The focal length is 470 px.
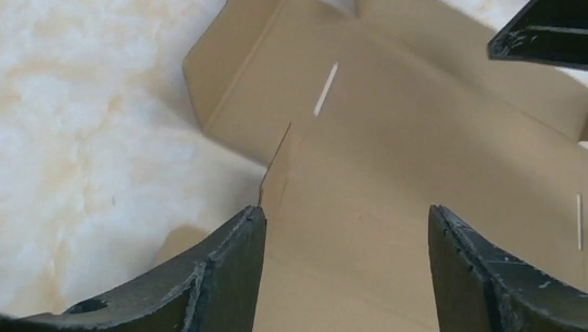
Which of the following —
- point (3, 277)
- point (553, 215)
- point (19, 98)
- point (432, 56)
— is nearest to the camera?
point (3, 277)

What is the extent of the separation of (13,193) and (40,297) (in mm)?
60

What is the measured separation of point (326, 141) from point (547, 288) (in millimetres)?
273

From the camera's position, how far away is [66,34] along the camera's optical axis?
1.070 ft

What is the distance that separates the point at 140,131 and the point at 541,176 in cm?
33.7

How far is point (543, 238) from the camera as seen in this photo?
37.1 cm

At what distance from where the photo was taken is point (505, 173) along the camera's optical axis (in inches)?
15.42

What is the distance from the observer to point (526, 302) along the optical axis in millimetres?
72

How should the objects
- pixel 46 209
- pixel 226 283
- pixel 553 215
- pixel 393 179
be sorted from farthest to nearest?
1. pixel 553 215
2. pixel 393 179
3. pixel 46 209
4. pixel 226 283

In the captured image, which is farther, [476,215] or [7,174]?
[476,215]

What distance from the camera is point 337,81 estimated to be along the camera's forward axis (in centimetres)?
38.1

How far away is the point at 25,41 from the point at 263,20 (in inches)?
6.43

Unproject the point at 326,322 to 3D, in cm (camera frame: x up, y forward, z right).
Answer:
(-9.5, 28.6, 2.1)

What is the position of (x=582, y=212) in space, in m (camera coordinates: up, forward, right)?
(-0.042, 0.400, 0.262)

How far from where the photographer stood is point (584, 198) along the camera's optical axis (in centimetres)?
40.8

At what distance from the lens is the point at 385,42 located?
0.42 meters

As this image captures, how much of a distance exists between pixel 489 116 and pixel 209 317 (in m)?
0.39

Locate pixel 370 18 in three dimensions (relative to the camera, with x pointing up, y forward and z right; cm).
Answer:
(13.7, 42.9, 7.2)

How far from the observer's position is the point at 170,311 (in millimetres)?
74

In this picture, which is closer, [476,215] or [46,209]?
[46,209]

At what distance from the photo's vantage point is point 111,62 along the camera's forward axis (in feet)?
1.07

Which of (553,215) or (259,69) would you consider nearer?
(259,69)

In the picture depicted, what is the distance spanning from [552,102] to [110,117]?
0.41 metres
